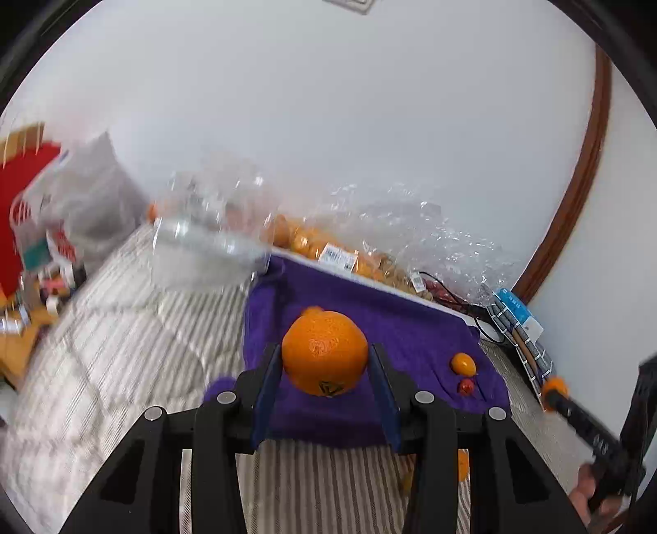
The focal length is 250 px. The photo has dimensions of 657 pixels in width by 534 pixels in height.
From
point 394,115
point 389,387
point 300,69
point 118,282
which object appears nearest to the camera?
point 389,387

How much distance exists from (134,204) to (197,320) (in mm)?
367

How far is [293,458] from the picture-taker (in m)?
0.164

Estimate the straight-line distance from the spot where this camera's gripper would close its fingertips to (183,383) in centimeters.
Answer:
13.7

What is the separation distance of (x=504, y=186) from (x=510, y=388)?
1.504 ft

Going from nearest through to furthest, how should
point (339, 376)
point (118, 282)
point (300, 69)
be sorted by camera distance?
point (339, 376)
point (118, 282)
point (300, 69)

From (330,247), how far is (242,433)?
37.2 cm

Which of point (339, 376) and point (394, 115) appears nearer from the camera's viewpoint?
point (339, 376)

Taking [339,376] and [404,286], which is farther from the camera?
[404,286]

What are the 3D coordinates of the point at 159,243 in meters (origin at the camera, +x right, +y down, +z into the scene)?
(-0.152, -0.038, 0.193)

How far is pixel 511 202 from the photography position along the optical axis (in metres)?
0.490

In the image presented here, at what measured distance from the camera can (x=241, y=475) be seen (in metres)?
0.137

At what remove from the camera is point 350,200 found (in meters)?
0.447

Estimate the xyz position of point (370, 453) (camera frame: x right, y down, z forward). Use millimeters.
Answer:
(42, 152, 190)

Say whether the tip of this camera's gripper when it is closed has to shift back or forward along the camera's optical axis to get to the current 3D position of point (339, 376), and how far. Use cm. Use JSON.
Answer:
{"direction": "back", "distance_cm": 2.3}

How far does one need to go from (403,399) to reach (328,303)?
25.9 centimetres

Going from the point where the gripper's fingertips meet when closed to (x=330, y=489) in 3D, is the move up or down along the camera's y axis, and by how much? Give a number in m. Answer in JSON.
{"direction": "down", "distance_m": 0.126}

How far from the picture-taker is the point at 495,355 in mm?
426

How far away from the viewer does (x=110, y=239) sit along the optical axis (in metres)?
0.330

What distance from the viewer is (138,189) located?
0.387m

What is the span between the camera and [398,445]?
2.52 inches

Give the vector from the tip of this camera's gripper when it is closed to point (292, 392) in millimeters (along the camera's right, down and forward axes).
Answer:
(-27, 53, 63)

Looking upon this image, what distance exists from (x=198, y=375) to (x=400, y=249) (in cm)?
40.4

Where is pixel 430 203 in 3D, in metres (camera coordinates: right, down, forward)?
(0.223, -0.172, 0.480)

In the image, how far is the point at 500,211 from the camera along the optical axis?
1.654 feet

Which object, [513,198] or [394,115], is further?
[513,198]

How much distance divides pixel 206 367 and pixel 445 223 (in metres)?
0.517
